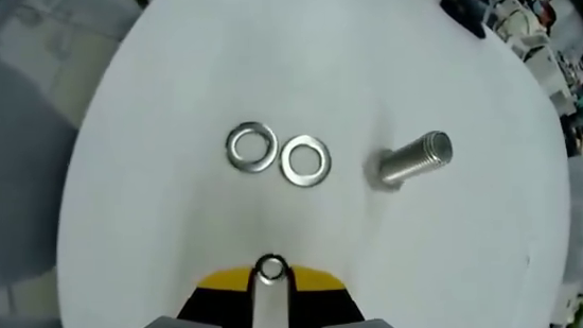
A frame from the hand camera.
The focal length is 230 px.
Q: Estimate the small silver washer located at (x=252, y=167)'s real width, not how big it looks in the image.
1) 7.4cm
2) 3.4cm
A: 2) 3.4cm
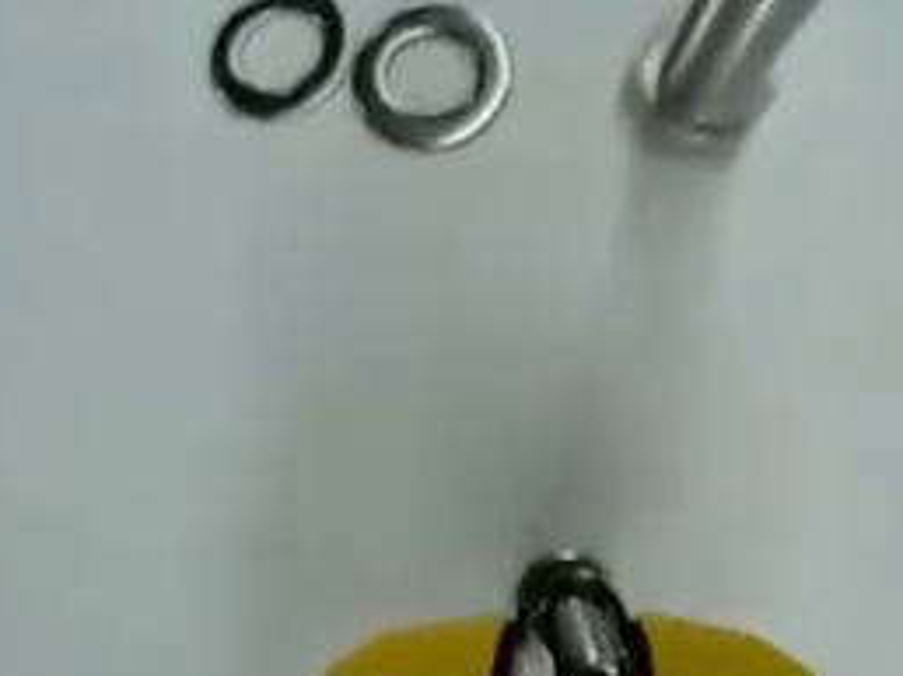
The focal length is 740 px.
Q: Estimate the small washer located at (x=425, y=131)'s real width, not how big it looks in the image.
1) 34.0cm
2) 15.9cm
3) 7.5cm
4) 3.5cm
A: 4) 3.5cm
